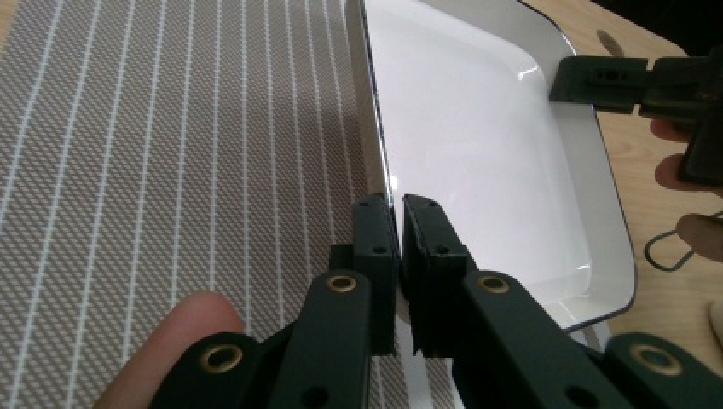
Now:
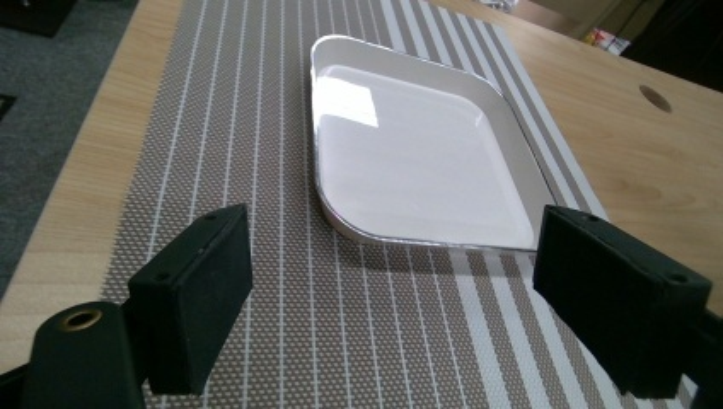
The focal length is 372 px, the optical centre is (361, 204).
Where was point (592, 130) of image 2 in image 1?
hidden
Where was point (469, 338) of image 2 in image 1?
hidden
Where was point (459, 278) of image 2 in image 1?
hidden
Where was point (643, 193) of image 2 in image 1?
hidden
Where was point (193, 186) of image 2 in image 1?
[73, 115]
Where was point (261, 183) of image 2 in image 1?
[161, 114]
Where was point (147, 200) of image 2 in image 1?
[8, 129]
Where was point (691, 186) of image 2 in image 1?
[630, 136]
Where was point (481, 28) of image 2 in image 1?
out of view
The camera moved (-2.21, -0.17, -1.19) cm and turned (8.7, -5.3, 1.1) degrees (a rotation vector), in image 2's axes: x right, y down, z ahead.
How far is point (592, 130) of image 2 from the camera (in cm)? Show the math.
Match in image 1: hidden, so can't triangulate
Estimated depth ≈ 34.3 cm
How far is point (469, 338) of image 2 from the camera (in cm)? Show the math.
Match in image 1: hidden, so can't triangulate
Estimated depth ≈ 17.3 cm
